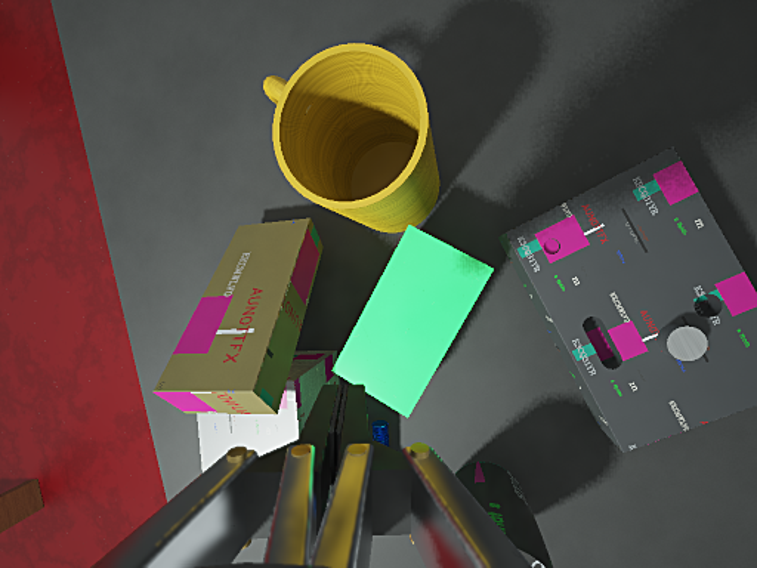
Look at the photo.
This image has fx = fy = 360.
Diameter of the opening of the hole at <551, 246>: 9 mm
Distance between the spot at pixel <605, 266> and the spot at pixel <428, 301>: 101 mm
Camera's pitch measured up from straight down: 12°
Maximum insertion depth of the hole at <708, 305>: 11 mm
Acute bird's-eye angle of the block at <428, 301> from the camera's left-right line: 62°
